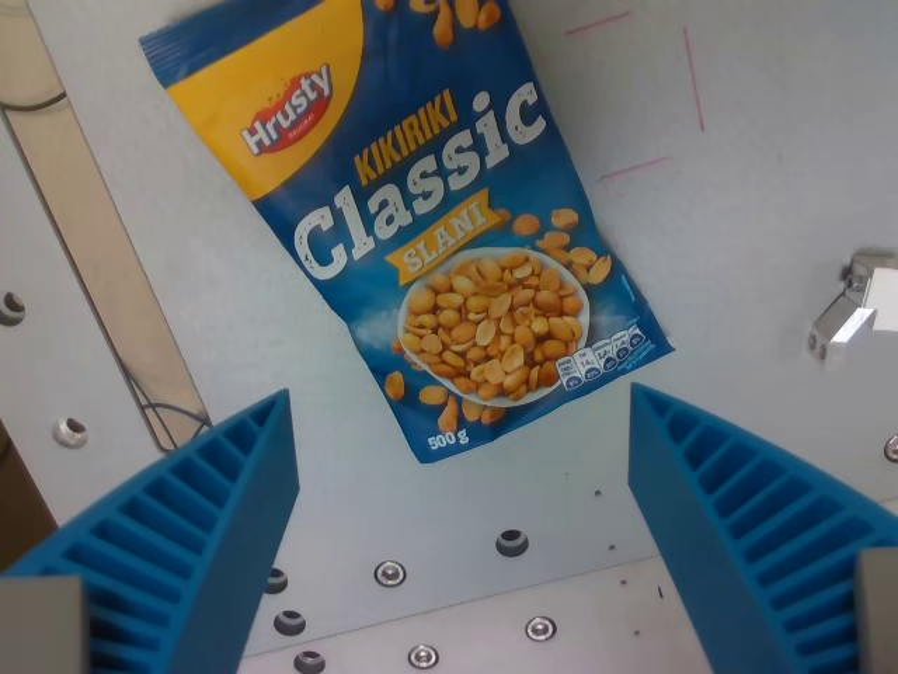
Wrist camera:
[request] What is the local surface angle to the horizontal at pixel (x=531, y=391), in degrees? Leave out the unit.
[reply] 12
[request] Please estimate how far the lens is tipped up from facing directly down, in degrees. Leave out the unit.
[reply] 24
